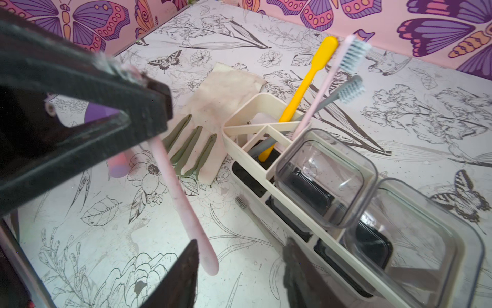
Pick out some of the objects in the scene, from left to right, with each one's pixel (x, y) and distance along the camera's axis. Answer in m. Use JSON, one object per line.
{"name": "green clip", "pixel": [177, 156], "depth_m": 0.292}
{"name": "green clip", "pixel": [195, 135], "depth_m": 0.309}
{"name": "green clip", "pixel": [202, 158], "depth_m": 0.289}
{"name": "beige cloth", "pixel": [226, 88], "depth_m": 0.367}
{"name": "gray toothbrush", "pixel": [278, 246], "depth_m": 0.232}
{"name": "yellow toothbrush", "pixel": [328, 46], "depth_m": 0.142}
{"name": "gray toothbrush", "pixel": [354, 87], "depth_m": 0.151}

